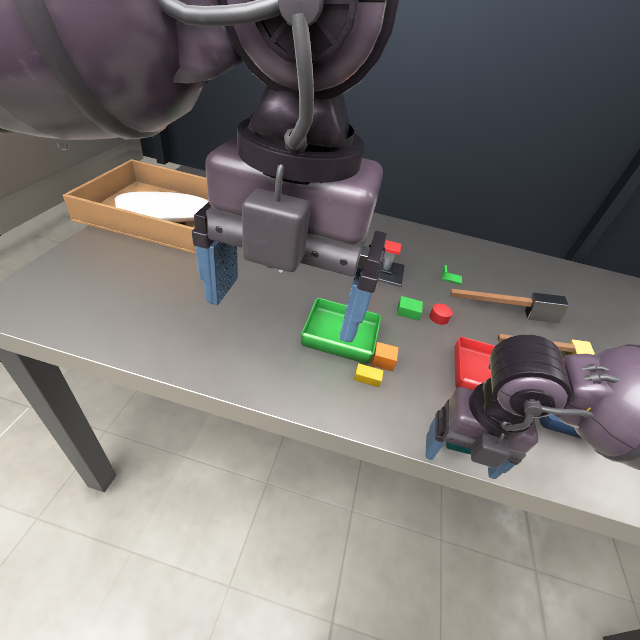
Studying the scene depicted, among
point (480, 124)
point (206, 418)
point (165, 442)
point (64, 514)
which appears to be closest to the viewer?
point (480, 124)

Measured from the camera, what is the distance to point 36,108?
6.36 inches

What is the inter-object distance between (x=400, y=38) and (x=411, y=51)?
42 millimetres

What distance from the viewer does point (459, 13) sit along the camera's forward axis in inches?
35.34

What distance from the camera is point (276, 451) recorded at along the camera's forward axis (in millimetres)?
1338

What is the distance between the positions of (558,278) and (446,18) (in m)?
0.73

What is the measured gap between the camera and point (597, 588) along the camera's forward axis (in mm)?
1157

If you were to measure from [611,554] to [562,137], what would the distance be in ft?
4.41

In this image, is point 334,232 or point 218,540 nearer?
point 334,232

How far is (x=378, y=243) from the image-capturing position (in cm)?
23.6

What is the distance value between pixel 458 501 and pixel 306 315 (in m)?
0.98

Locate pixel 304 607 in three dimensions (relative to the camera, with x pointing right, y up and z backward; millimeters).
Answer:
(-43, -796, -1021)

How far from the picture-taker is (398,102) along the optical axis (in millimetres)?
1048

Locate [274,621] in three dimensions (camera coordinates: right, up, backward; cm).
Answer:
(-12.2, -80.9, -99.0)

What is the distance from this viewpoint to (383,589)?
1.08 m

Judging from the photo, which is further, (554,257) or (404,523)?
(404,523)

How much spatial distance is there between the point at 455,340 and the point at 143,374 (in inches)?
23.91

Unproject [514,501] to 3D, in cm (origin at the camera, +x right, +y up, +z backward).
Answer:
(30.4, -28.4, -57.7)

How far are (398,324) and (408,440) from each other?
10.80 inches

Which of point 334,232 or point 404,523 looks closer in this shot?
point 334,232

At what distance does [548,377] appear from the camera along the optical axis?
35.4 centimetres

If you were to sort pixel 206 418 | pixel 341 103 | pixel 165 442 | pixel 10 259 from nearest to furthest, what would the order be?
pixel 341 103, pixel 165 442, pixel 206 418, pixel 10 259

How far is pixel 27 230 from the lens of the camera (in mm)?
2010
